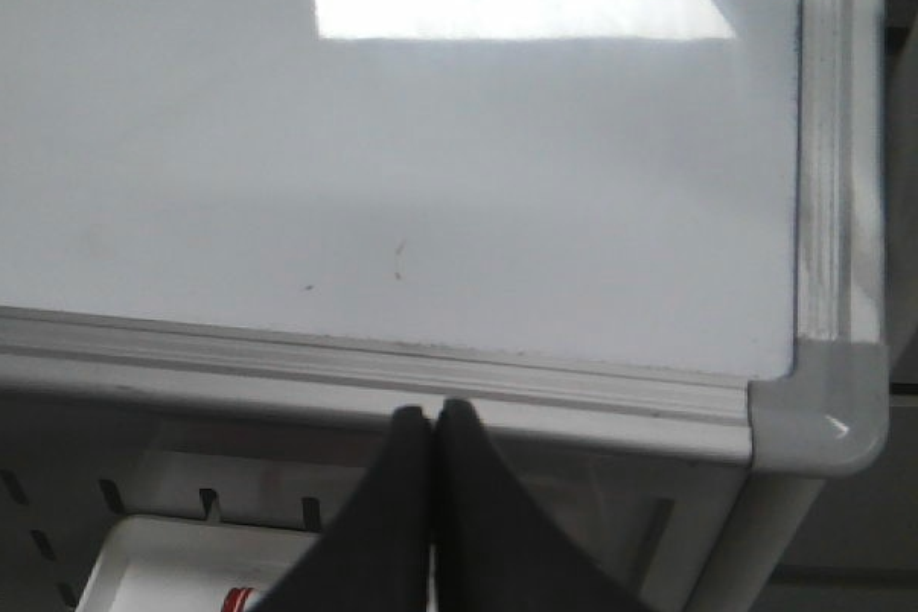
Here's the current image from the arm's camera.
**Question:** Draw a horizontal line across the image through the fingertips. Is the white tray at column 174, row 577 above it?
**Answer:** no

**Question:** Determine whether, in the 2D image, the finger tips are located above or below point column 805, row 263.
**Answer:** below

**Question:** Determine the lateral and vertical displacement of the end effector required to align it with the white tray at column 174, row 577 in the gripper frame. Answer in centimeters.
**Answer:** left: 10.5 cm, down: 15.9 cm

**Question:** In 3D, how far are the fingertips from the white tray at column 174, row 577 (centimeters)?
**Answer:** 23.8 cm

